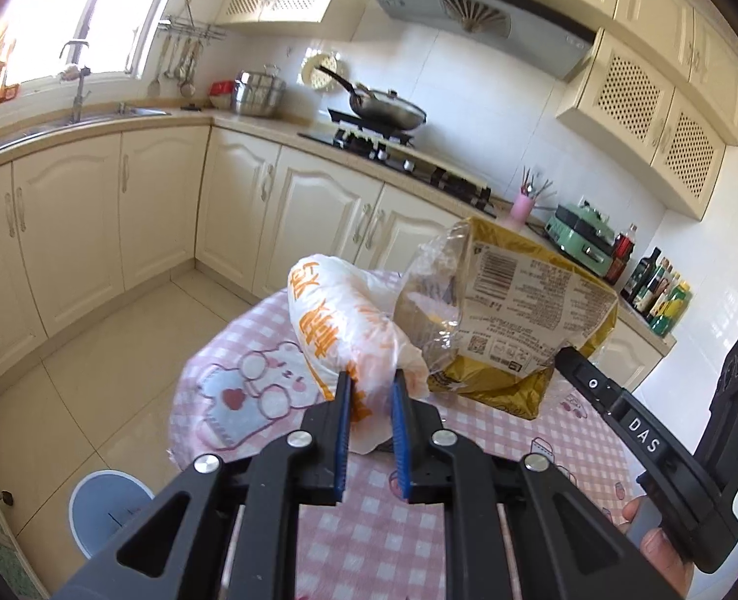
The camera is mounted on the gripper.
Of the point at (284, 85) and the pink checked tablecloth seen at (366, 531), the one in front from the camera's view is the pink checked tablecloth seen at (366, 531).
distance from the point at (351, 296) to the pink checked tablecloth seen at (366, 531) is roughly 16.3 centimeters
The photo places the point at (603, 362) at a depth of 84.5 centimeters.
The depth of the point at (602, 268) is 83.0 centimeters.
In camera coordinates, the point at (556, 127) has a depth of 101.7 centimeters.
